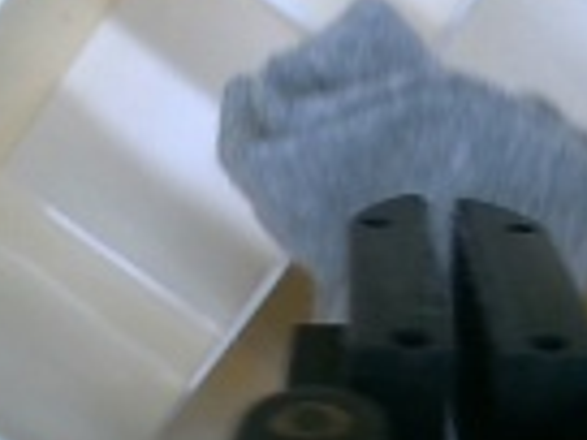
Question: Does the spot at [127, 49] lie beyond 40 centimeters of the camera? Answer in JSON.
Answer: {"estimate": false}

Question: How far is the spot at [502, 62] from me, looking through this camera, in cm? Answer in JSON.
Answer: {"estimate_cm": 18.4}

Question: I want to know how far the spot at [131, 429] is from the camera. Measure in cm. Answer in JSON.
Answer: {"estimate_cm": 14.4}

Question: Tell me how far into the scene the spot at [19, 15] sits, measured from the camera. Measure in cm. Answer in JSON.
Answer: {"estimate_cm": 15.1}

Question: Pick the farther one: the spot at [226, 222] or the spot at [524, 416]. Answer in JSON.
Answer: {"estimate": "spot at [226, 222]"}

Question: Not the pixel distance, the real one: how far is the spot at [19, 15] from the spot at [502, 62], in cm? Answer in JSON.
Answer: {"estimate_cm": 9.0}

Question: What's the depth to the spot at [226, 66], in cm? Answer in JSON.
Answer: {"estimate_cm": 18.7}

Question: What distance separates the spot at [226, 66] from the spot at [131, 429], in cm? Answer in JSON.
Answer: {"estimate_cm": 7.7}

